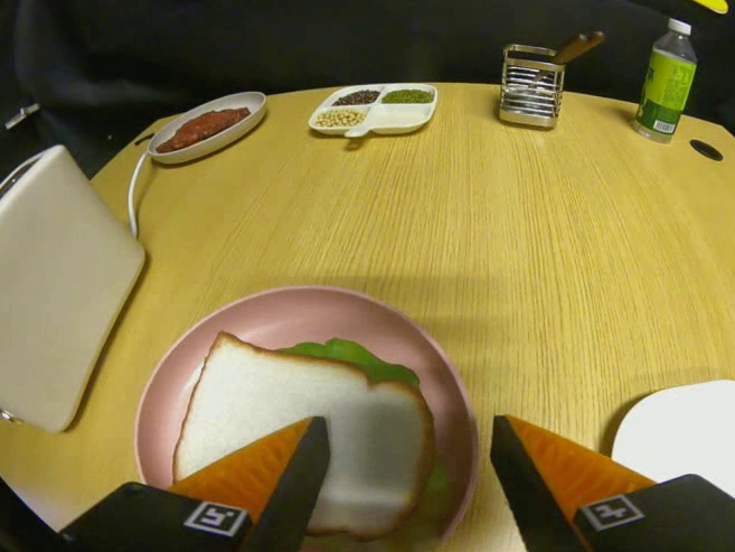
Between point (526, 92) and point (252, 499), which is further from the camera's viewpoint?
point (526, 92)

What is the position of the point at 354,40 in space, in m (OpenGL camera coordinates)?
(-0.038, 0.449, -0.493)

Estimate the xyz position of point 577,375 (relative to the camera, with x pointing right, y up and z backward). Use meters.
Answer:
(0.128, -0.071, -0.192)

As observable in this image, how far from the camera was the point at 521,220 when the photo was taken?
28.4cm

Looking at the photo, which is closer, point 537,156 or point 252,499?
point 252,499

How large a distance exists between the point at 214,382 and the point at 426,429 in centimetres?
12.7

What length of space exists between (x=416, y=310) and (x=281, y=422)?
0.12m

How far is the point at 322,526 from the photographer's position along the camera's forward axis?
129mm

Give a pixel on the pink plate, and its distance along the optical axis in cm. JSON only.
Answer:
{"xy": [267, 312], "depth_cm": 23.1}

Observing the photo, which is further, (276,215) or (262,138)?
(262,138)

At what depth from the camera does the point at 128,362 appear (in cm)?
25.0

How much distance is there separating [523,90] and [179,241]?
42.2cm

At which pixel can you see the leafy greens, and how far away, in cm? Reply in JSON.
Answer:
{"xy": [357, 355], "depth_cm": 20.8}

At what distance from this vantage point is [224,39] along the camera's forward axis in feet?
1.64

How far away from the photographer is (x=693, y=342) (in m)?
0.18

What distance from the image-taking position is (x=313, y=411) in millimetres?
172

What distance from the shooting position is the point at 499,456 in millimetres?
125

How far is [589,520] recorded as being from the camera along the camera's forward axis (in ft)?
0.18

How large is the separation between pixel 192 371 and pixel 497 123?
1.418 feet
